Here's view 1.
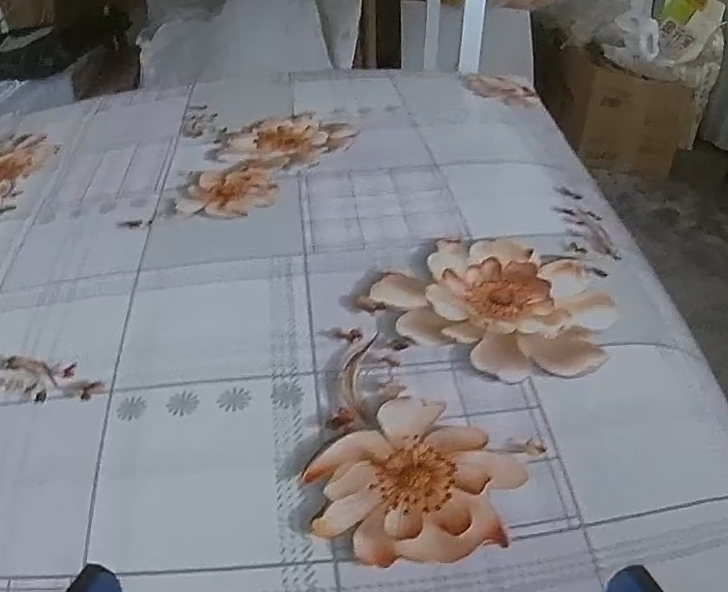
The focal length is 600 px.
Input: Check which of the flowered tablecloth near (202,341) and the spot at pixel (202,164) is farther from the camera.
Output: The spot at pixel (202,164).
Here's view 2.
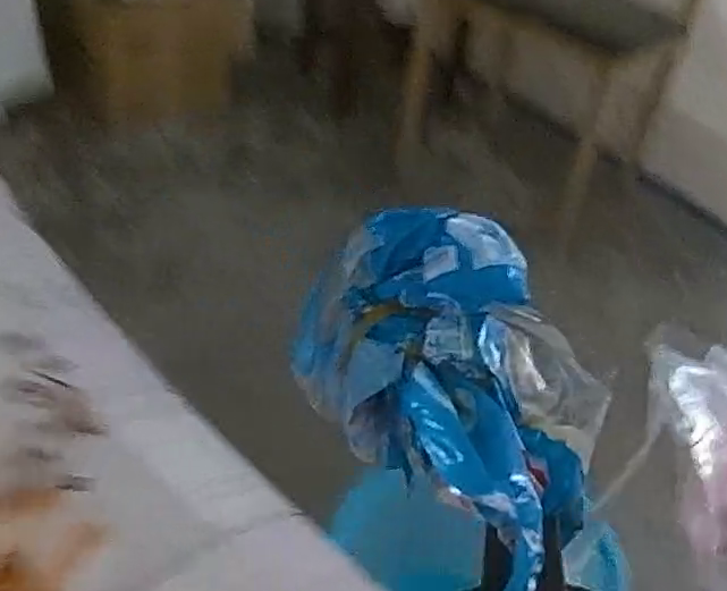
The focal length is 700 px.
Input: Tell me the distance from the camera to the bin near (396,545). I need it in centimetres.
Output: About 60.9 centimeters.
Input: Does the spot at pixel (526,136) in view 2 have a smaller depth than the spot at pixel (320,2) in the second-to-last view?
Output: No.
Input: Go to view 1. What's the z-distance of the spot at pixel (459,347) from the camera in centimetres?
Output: About 28.6 centimeters.
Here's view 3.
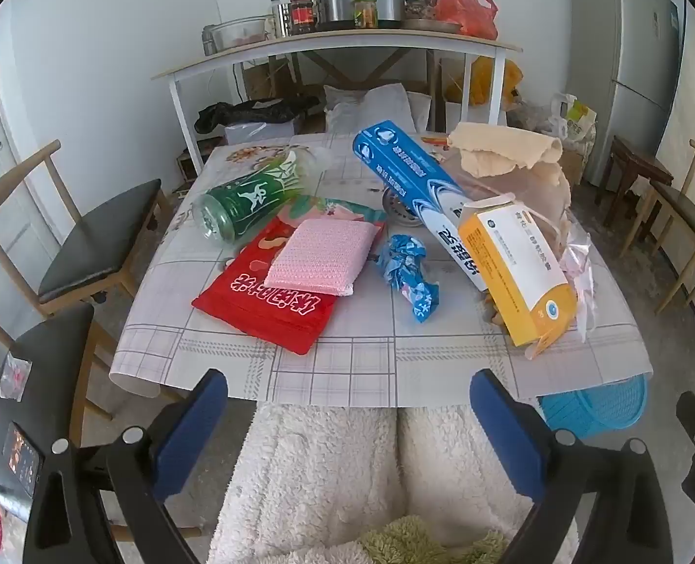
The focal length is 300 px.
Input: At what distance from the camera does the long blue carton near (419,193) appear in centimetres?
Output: About 26.7 centimeters.
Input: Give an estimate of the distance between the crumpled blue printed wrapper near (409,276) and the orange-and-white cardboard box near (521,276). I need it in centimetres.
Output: About 9.7 centimeters.
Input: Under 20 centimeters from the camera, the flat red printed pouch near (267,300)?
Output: No.
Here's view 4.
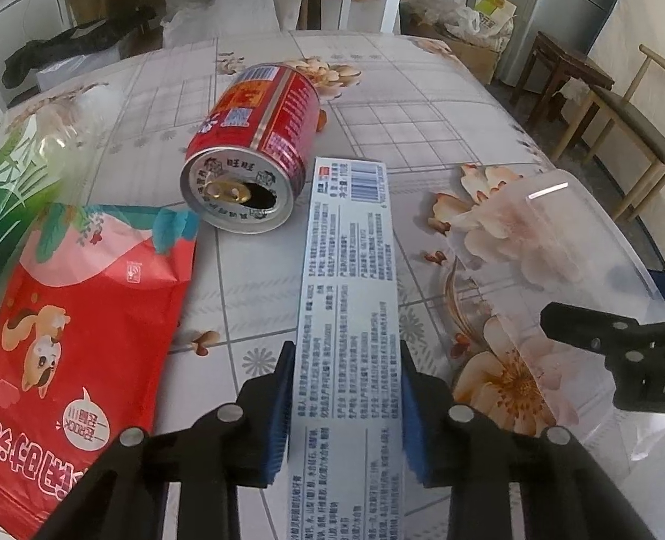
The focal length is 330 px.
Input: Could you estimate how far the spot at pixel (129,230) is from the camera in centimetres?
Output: About 15.6 centimeters.
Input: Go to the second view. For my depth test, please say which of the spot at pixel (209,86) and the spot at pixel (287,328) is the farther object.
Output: The spot at pixel (209,86).
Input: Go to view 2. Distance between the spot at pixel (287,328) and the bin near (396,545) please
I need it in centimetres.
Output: About 45.0 centimeters.
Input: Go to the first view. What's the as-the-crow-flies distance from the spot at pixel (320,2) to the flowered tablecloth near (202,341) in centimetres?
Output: About 122.9 centimeters.
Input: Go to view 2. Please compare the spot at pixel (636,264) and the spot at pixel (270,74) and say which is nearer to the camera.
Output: The spot at pixel (636,264).
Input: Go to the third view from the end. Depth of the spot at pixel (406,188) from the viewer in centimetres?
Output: About 130.2 centimeters.
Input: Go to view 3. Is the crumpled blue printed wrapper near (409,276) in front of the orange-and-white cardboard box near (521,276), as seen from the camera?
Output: No.
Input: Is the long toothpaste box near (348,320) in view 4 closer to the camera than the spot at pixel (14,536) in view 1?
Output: Yes.
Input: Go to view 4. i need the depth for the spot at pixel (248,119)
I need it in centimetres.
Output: About 13.3 centimeters.
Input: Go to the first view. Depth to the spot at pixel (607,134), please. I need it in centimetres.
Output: About 138.2 centimeters.
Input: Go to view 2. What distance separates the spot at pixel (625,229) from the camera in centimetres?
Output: About 130.6 centimeters.
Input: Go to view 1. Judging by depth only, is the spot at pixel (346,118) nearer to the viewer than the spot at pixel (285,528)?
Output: No.
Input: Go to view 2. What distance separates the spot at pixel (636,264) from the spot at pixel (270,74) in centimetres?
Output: About 95.4 centimeters.
